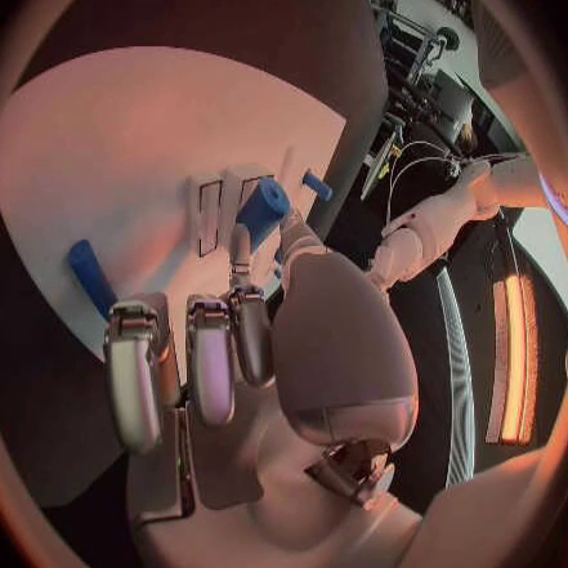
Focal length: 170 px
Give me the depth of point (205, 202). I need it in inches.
approx. 4.3 inches

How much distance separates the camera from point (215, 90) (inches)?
approx. 3.0 inches

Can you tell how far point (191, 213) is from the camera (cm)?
approx. 11.5 centimetres

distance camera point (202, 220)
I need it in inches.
approx. 4.6 inches

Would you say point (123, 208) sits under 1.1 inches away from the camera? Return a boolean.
false

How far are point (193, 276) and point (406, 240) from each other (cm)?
approx. 37.2 centimetres

